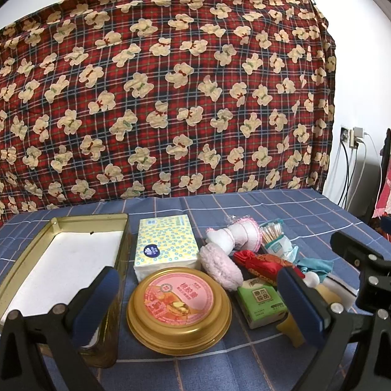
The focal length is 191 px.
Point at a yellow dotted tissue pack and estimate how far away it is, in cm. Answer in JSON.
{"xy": [166, 243], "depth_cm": 27.5}
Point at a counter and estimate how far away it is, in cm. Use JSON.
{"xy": [264, 203], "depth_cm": 55.6}
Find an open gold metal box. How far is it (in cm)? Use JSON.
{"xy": [59, 265], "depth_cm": 27.2}
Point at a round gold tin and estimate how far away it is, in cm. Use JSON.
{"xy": [178, 309], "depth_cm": 17.6}
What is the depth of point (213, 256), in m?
0.235
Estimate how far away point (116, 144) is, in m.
0.456
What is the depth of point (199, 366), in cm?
15.7
